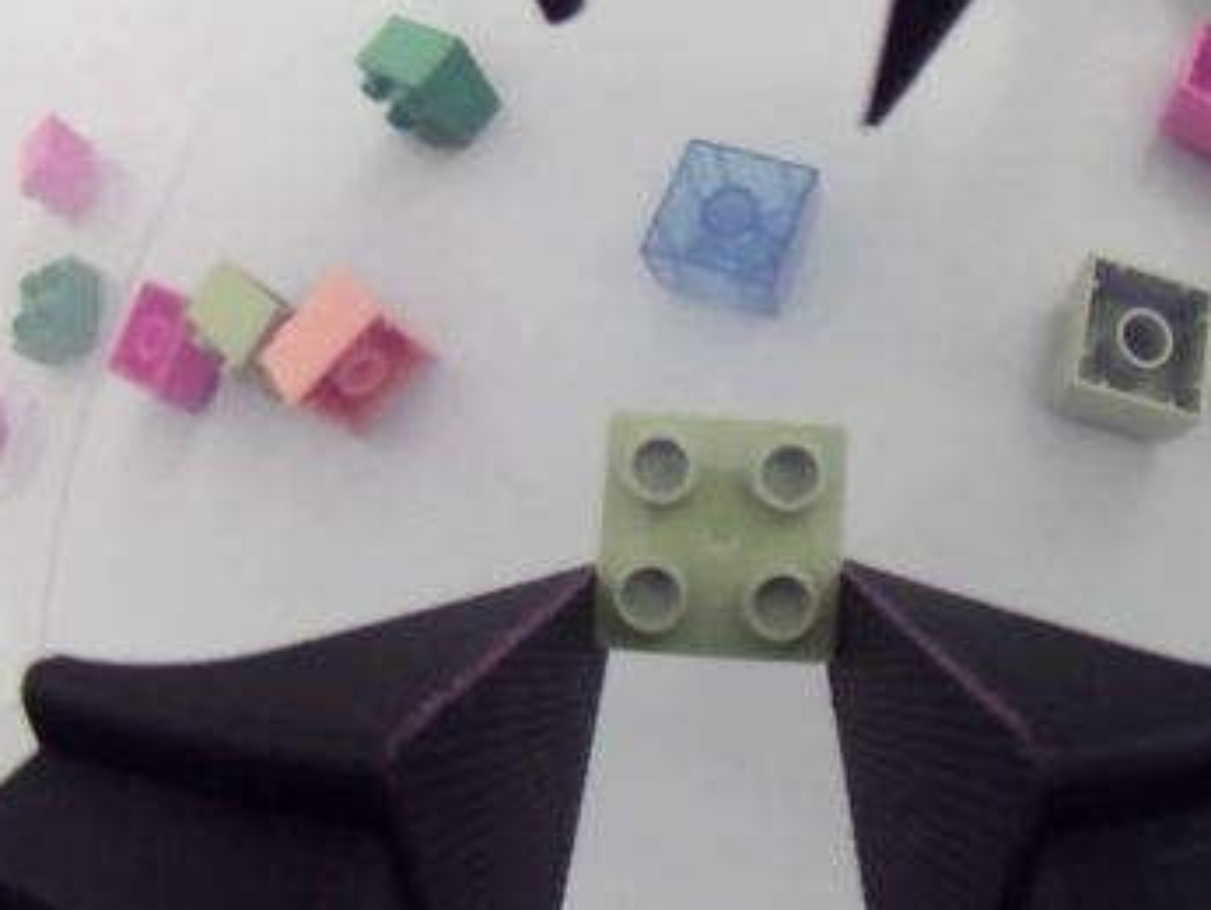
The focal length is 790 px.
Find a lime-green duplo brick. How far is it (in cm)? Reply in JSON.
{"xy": [729, 526], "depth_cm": 9.7}
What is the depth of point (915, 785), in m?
0.06
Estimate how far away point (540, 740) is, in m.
0.07
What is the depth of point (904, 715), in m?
0.07
